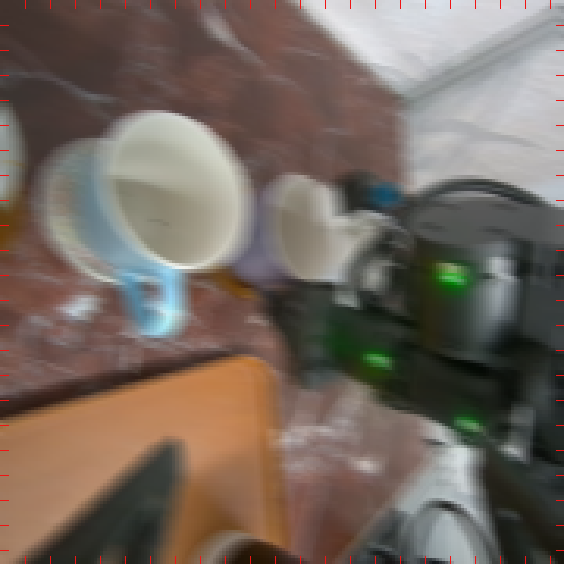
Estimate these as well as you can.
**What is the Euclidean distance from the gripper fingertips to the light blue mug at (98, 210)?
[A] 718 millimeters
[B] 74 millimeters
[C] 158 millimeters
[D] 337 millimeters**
C

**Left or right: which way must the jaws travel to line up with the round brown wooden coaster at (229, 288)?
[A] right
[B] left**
B

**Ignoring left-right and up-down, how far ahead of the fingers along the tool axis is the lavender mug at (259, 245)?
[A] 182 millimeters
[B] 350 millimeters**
A

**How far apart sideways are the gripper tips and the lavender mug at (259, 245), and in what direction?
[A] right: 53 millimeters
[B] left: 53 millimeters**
B

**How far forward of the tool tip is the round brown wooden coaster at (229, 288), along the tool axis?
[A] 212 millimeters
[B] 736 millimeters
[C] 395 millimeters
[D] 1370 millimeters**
A

